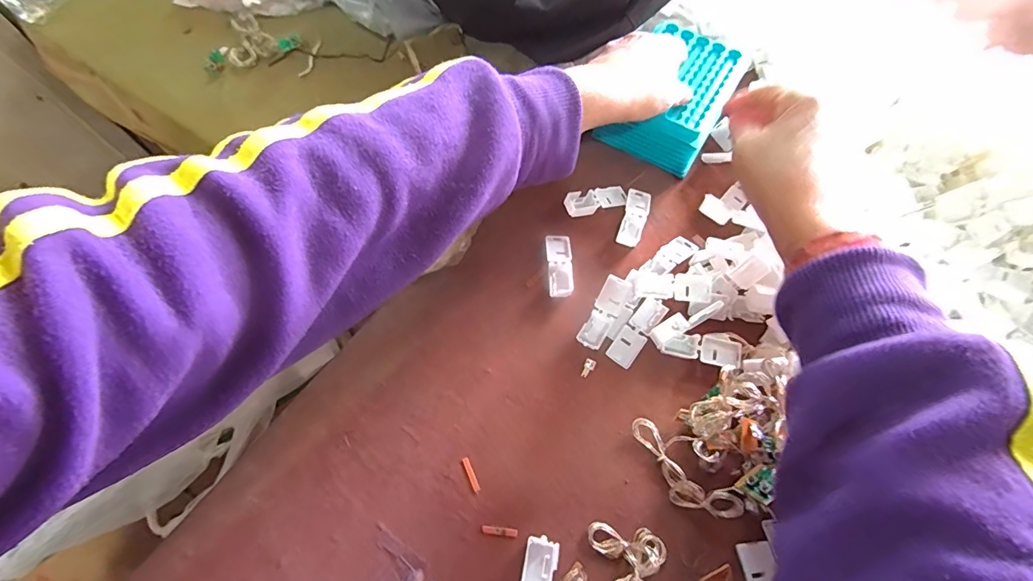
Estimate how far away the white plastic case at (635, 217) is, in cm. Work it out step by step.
Edges: (641, 191), (627, 247)
Actual size ≈ 4.9 cm
Size in pixels = √((641 - 627)² + (247 - 191)²) = 58 px
Focal length ≈ 440 px
Depth = focal length · actual size / size in pixels = 440 · 4.9 / 58 = 37.2 cm
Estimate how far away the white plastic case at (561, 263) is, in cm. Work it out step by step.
Edges: (557, 235), (561, 297)
Actual size ≈ 5.0 cm
Size in pixels = √((561 - 557)² + (297 - 235)²) = 62 px
Depth = focal length · actual size / size in pixels = 440 · 5.0 / 62 = 35.5 cm
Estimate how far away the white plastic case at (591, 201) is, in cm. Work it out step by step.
Edges: (564, 206), (626, 196)
Actual size ≈ 5.4 cm
Size in pixels = √((626 - 564)² + (206 - 196)²) = 63 px
Depth = focal length · actual size / size in pixels = 440 · 5.4 / 63 = 37.7 cm
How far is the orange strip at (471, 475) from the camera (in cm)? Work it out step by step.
Edges: (463, 457), (478, 493)
Actual size ≈ 2.5 cm
Size in pixels = √((478 - 463)² + (493 - 457)²) = 39 px
Depth = focal length · actual size / size in pixels = 440 · 2.5 / 39 = 28.2 cm
